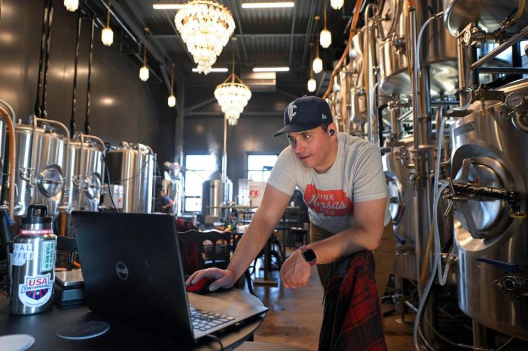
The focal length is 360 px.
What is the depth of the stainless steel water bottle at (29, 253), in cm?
91.1
